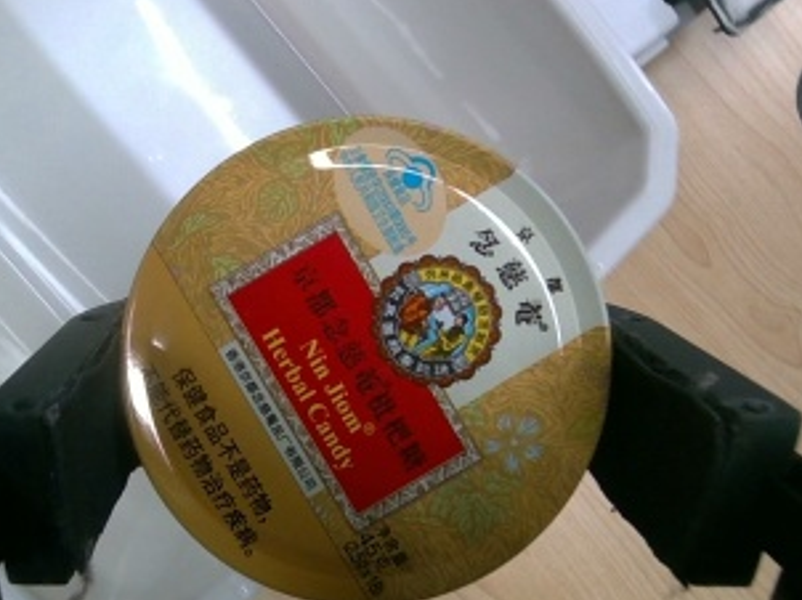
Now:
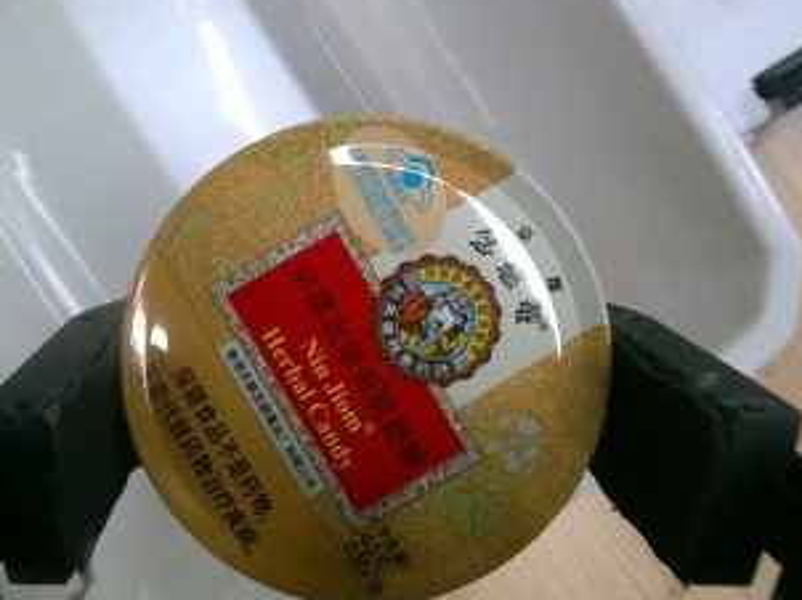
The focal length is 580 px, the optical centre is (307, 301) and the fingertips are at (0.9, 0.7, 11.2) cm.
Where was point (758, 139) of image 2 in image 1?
[673, 44]
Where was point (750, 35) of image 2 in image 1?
out of view
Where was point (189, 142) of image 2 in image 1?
[147, 126]
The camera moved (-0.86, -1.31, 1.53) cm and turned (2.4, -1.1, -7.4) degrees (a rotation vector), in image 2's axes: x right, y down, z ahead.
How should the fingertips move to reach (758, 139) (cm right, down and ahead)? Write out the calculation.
Same point in image 1: (673, 44)
Lens distortion: small
Without the rotation = (673, 44) rotated by (-2.4, 1.1, 7.4) degrees = (711, 119)
Shift in x = 711 − 758 = -47 px
Pixels from centre = 711 − 307 = 404 px
Depth = (focal length × move right − pixels from centre × move ahead) ÷ shift = (580 × (-0.86) − 404 × 1.53) ÷ (-47) = (-498.8 − 618.12) ÷ (-47) = -1116.92 ÷ (-47) = 23.8 cm
Right of the camera ≈ 18.8 cm
Down from the camera ≈ -6.8 cm
From the fingertips = (right, down, depth) − fingertips = (18.8, -6.8, 23.8) − (0.9, 0.7, 11.2) = (17.9, -7.5, 12.6) cm
Is that point where the fingertips would close? no
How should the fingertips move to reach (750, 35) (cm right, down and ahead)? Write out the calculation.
Same point in image 1: out of view, so can't triangulate
Depth ≈ 23.7 cm
Right of the camera ≈ 18.3 cm
Down from the camera ≈ -11.0 cm
From the fingertips = (right, down, depth) − fingertips = (18.3, -11.0, 23.7) − (0.9, 0.7, 11.2) = (17.4, -11.7, 12.5) cm
Is that point where the fingertips would close? no
